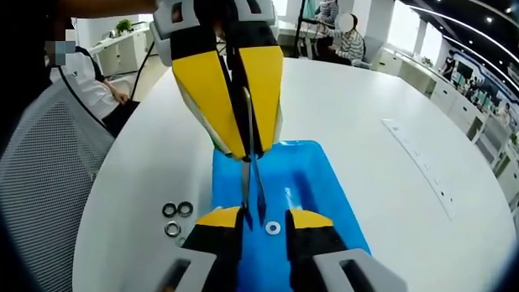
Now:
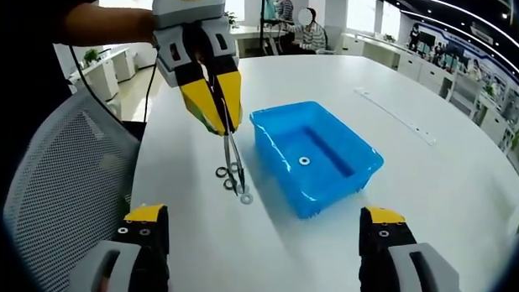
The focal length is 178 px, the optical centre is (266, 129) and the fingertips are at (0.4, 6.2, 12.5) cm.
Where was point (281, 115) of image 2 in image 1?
[277, 153]
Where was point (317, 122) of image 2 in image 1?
[312, 170]
